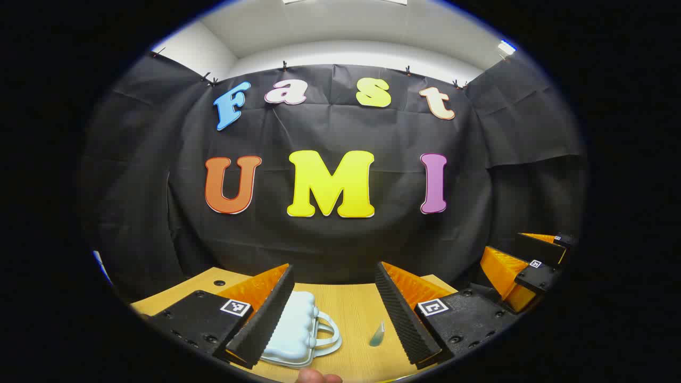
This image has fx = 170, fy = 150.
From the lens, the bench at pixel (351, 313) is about 17 inches away.
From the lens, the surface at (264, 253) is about 25 inches away.
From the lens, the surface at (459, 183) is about 26 inches away.
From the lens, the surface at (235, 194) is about 26 inches away.
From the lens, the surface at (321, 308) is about 18 inches away.
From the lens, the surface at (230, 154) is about 26 inches away.
